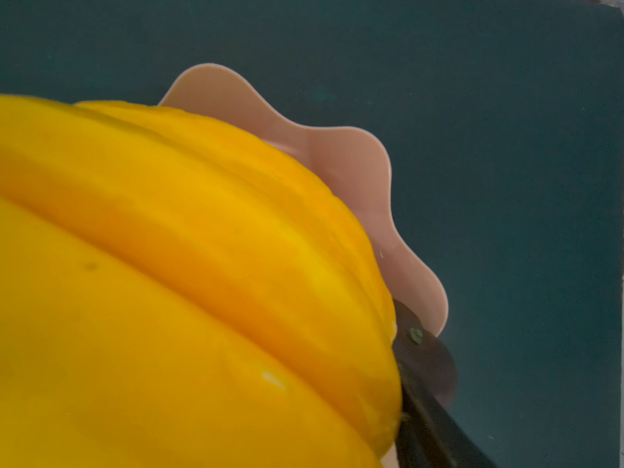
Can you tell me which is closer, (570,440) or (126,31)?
(126,31)

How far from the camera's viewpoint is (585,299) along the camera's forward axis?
10.72 inches

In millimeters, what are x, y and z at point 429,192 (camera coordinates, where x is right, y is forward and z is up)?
(104, 240, 35)

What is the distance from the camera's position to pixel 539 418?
0.257 metres

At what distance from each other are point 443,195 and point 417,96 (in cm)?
8.7

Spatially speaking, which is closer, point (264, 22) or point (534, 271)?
point (264, 22)

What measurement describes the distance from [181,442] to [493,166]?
30.1 centimetres

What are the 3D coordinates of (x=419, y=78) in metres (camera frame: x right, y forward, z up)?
(0.098, 0.244, 0.132)

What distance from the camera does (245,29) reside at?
212 mm

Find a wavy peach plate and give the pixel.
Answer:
(347,162)

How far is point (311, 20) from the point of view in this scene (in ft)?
0.737

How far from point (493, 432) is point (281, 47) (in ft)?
1.201

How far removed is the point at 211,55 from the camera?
0.205m

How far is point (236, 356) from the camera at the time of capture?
2.04 inches

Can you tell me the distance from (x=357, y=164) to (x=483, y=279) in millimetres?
176

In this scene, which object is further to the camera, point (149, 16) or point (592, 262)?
point (592, 262)

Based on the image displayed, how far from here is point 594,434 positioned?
27.0 centimetres

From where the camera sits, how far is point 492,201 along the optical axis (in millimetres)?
254
